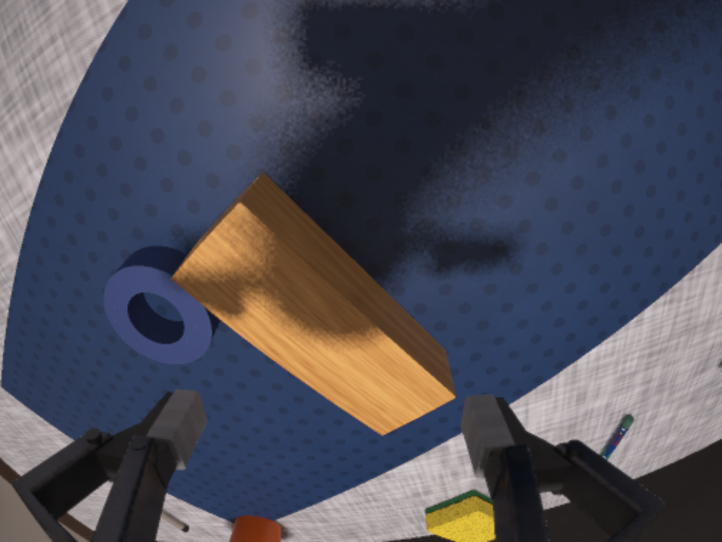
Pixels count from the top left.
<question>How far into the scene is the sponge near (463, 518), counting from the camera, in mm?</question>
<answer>283 millimetres.</answer>
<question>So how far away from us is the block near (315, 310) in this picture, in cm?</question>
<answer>15.0 centimetres.</answer>
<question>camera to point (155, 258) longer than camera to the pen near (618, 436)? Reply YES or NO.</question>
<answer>NO.</answer>
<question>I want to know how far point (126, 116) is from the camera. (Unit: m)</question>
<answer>0.140 metres.</answer>
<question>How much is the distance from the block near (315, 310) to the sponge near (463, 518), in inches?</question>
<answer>10.2 inches.</answer>
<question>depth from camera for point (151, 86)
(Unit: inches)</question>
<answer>5.3 inches.</answer>
